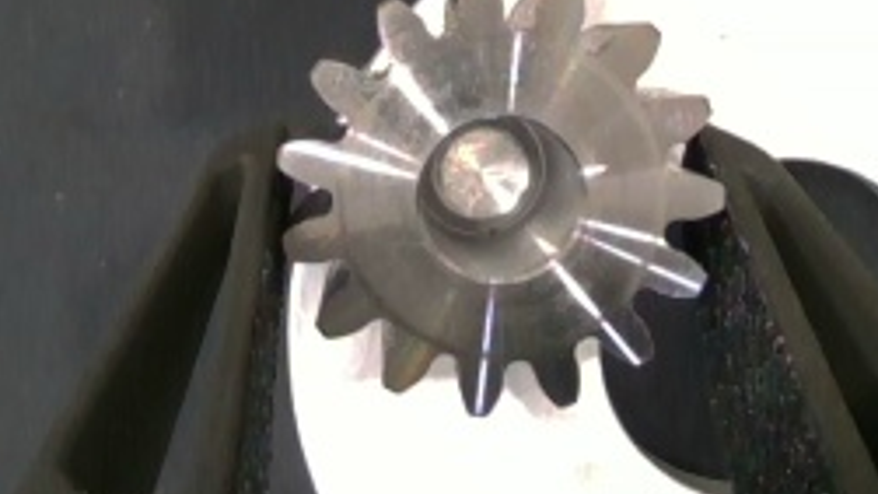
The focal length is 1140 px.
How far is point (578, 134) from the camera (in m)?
0.11
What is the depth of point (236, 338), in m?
0.09
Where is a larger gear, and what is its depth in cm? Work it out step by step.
Position in the image: (501, 180)
Opposite edges: (329, 206), (692, 173)
Size in the image = √((692 − 329)² + (206 − 173)²) = 364 px
Actual size ≈ 3.5 cm
Distance = focal length × actual size ÷ size in the image = 1140 × 3.5 ÷ 364 = 11.0 cm
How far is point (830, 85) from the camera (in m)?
0.16
